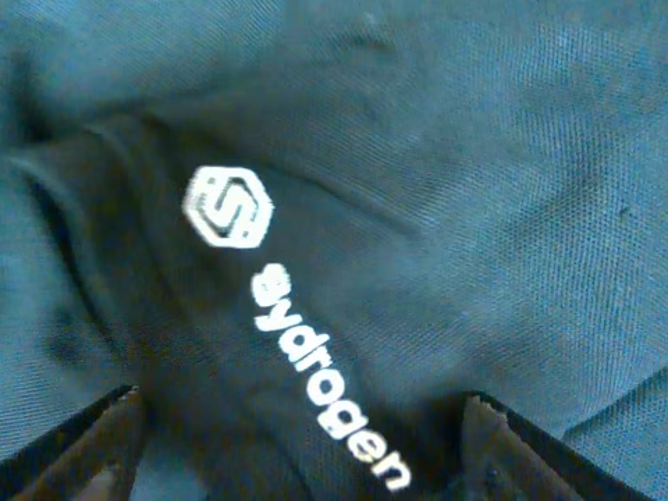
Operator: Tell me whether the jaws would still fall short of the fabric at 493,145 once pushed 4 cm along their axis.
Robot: no
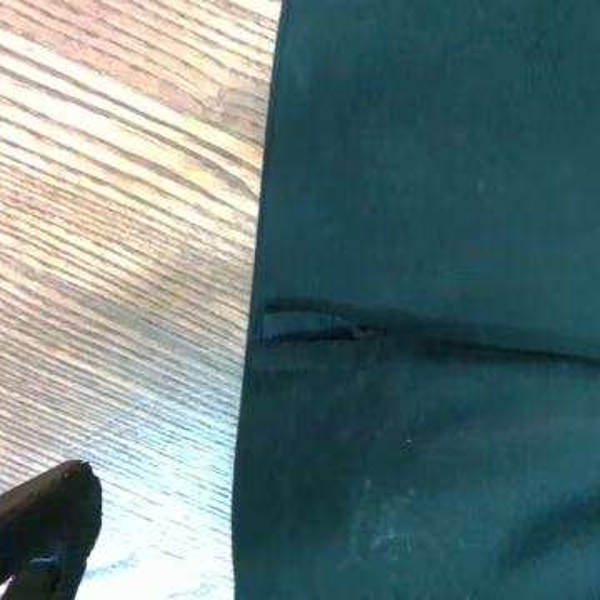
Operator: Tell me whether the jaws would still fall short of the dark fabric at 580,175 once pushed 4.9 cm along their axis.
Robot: yes
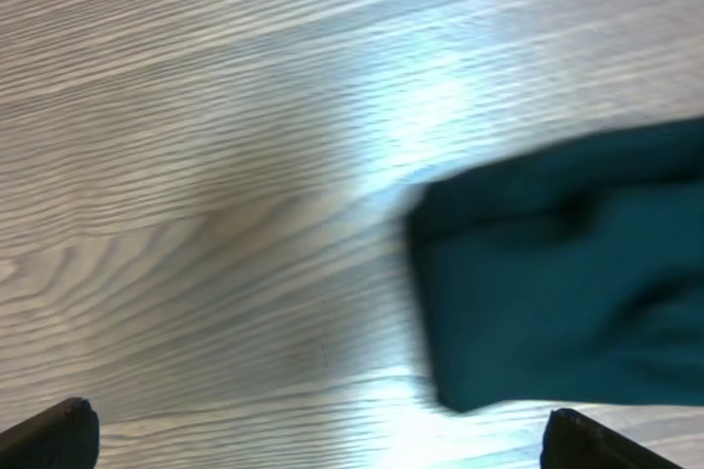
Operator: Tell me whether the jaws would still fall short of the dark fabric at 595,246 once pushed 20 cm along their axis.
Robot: no
